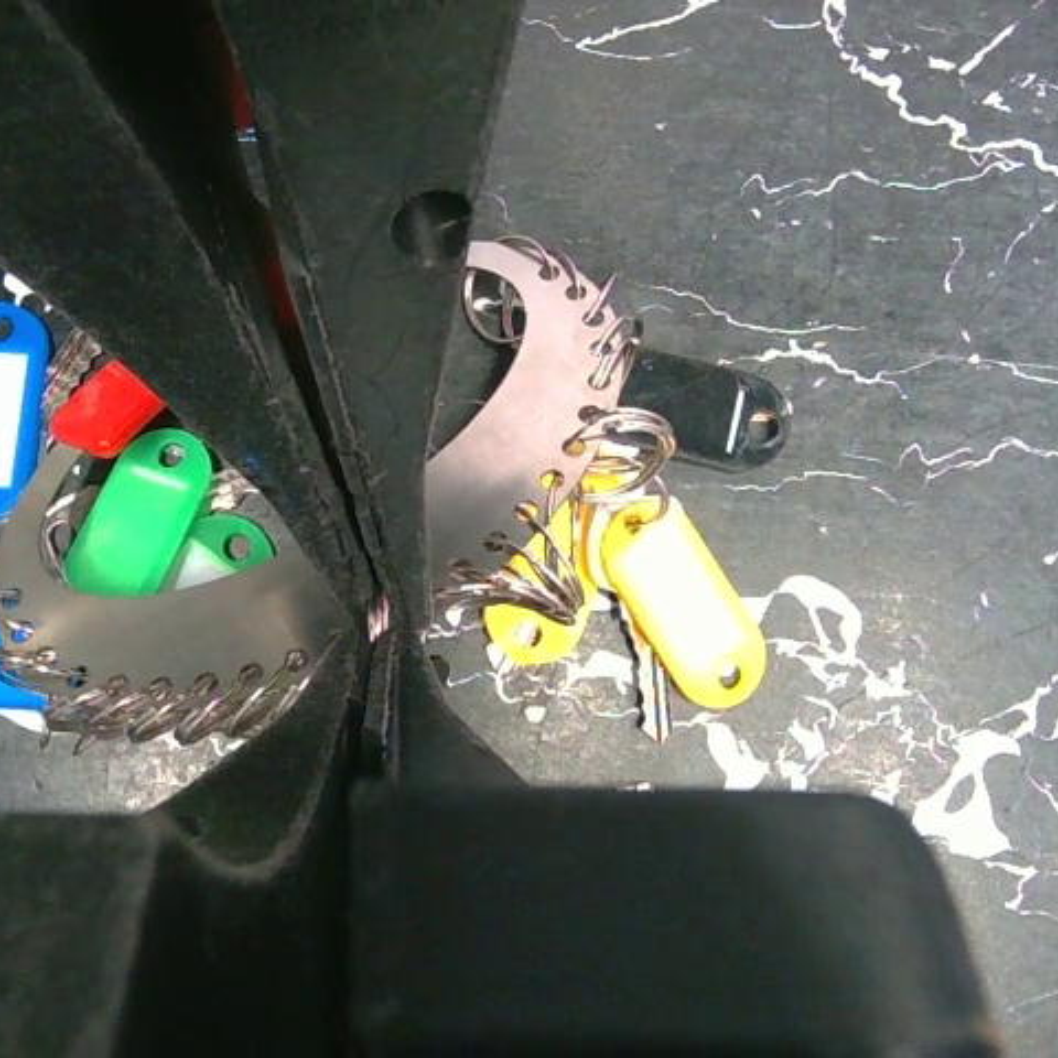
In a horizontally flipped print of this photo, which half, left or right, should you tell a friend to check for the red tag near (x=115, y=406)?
right
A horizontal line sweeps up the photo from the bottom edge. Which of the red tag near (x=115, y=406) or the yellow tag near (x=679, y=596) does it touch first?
the yellow tag
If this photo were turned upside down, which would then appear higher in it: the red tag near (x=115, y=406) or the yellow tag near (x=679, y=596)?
the yellow tag
